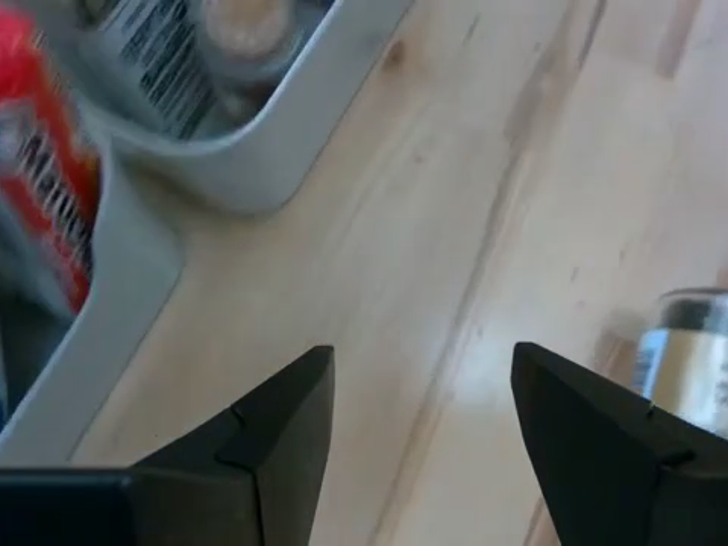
[request] Distance of the point at [53, 407] relative to the point at [586, 210]? Report lengths in metres. Digits only.
[reply] 0.217
[request] Which lies at a shorter distance from the camera: the point at [311, 156] or the point at [596, 457]?
[reply] point at [596, 457]
[request] Determine whether the point at [586, 210] is located at a distance greater than 0.3 meters from the camera. (yes/no)
[reply] no
[request] depth of the point at [437, 370]
Report lengths in metres. Digits only.
[reply] 0.200
